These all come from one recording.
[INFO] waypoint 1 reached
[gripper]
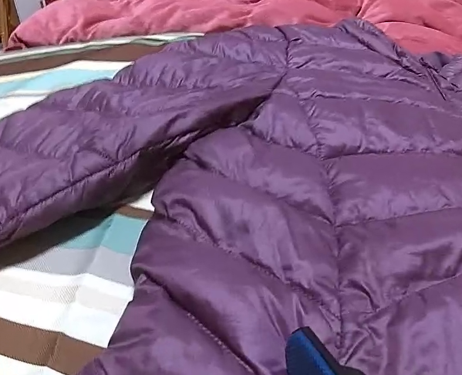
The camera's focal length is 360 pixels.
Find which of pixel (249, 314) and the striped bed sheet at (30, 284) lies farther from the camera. the striped bed sheet at (30, 284)
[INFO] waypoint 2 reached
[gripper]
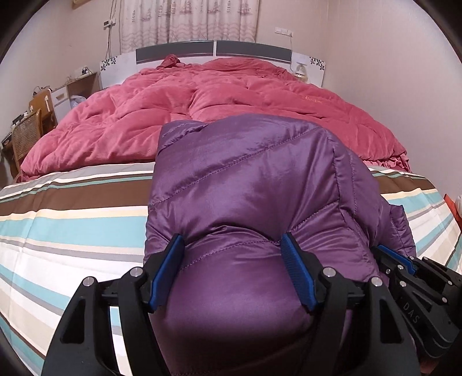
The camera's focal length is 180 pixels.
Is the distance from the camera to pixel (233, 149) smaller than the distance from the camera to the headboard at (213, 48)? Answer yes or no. yes
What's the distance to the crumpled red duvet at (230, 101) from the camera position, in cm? around 53.0 centimeters
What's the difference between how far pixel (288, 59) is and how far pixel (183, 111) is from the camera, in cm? around 111.1 centimeters
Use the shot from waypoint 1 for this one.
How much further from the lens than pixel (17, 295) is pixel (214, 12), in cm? around 39.1 centimeters
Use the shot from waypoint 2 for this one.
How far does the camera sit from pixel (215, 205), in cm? around 12.4 centimeters
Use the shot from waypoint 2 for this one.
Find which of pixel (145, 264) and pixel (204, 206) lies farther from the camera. pixel (204, 206)
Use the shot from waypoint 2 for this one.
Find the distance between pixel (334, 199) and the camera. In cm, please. around 13.8 centimeters
